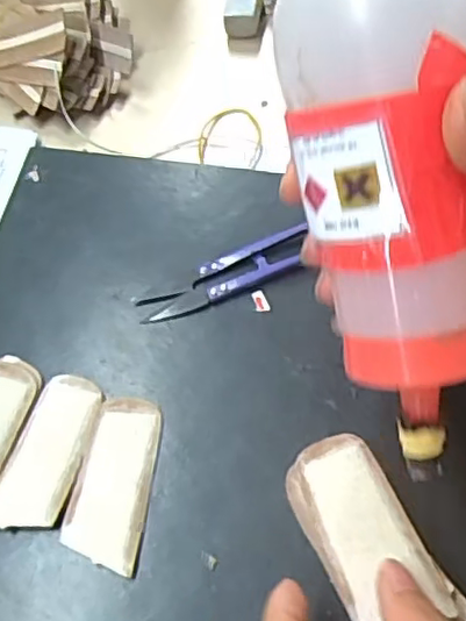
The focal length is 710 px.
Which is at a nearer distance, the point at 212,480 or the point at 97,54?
the point at 212,480

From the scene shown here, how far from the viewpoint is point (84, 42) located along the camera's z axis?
416mm

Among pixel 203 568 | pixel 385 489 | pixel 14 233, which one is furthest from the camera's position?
pixel 14 233

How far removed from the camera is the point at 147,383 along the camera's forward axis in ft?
1.063

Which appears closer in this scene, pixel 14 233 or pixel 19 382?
pixel 19 382

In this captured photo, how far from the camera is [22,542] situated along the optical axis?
0.298m

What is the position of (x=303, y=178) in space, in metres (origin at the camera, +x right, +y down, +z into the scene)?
(0.021, -0.040, 0.210)

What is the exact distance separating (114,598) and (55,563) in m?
0.028

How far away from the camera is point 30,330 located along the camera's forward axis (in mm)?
343

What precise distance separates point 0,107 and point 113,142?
3.04 inches

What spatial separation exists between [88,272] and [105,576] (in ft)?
0.459

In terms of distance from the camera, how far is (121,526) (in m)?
0.294

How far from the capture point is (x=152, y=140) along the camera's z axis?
42.0 cm

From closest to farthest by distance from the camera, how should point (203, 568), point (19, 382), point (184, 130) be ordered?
point (203, 568)
point (19, 382)
point (184, 130)

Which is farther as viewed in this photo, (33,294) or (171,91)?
(171,91)

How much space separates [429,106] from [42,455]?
0.713 feet

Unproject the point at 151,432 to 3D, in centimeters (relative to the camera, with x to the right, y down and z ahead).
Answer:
(-3.5, 5.2, 31.1)

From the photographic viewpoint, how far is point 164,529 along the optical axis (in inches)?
11.60

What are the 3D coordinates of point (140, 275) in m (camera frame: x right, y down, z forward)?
(-0.045, -0.017, 0.348)

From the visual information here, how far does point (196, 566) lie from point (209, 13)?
33.7cm

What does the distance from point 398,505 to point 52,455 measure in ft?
0.479

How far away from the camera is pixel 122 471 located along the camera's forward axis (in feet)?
1.002

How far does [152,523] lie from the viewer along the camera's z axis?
11.68 inches
